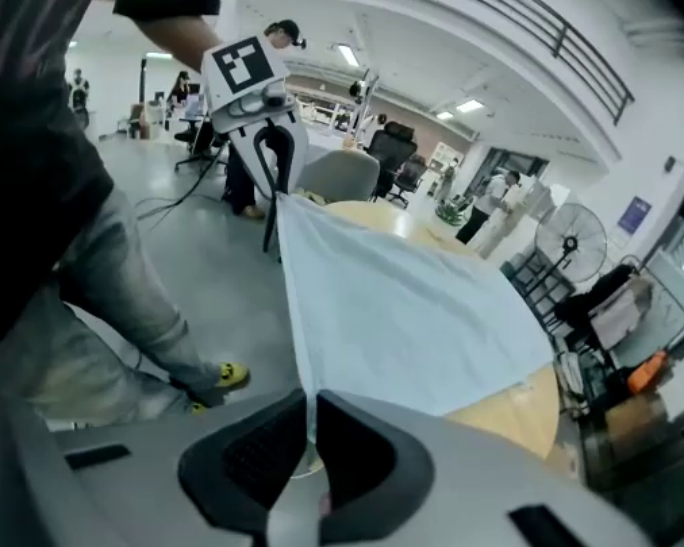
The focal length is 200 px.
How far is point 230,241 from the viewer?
4.276 ft

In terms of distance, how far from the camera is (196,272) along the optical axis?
103.1cm

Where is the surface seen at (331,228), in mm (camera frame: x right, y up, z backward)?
(-12, 54, -243)

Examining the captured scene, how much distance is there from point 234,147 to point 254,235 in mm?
1330

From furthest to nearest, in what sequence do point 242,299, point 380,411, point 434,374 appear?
point 242,299 > point 434,374 > point 380,411

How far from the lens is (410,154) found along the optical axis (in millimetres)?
1940

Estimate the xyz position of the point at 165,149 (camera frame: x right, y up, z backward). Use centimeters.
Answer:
(-262.0, 201.6, -221.6)

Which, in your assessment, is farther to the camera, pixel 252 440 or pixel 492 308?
pixel 492 308

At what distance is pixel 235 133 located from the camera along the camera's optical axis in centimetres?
20.0

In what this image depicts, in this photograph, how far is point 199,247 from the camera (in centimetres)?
117.2

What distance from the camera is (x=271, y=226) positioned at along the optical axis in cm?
126.7

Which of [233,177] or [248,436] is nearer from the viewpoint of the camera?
[248,436]

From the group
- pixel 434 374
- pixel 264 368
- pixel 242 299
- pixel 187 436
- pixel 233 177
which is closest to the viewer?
pixel 187 436

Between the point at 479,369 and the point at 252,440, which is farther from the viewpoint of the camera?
the point at 479,369

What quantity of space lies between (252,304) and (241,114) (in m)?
0.967

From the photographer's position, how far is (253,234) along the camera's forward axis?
4.703 feet

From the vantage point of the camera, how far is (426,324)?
226 mm

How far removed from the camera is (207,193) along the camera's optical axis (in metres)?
1.663

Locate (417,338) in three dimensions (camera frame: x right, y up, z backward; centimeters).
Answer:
(8.1, -6.7, -20.6)

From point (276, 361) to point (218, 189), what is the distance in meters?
1.831

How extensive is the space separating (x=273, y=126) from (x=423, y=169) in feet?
15.303

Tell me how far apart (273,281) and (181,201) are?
1265 millimetres

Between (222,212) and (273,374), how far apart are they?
55.25 inches
